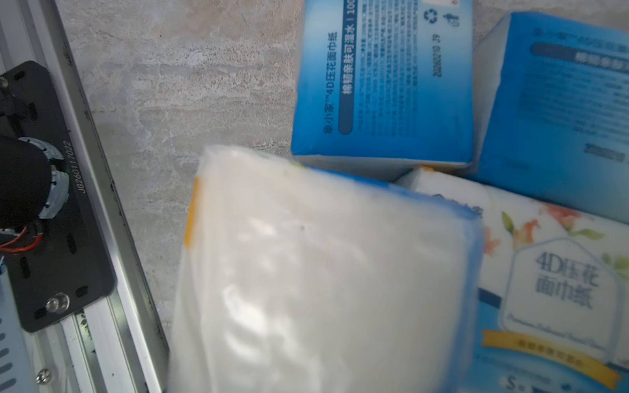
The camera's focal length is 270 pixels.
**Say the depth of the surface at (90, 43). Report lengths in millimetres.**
225mm

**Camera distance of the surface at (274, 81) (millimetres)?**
211mm

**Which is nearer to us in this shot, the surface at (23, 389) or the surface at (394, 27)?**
the surface at (394, 27)

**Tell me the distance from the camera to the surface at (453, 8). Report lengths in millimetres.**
140mm

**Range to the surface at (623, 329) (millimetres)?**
113mm

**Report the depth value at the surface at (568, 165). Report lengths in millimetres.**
127mm

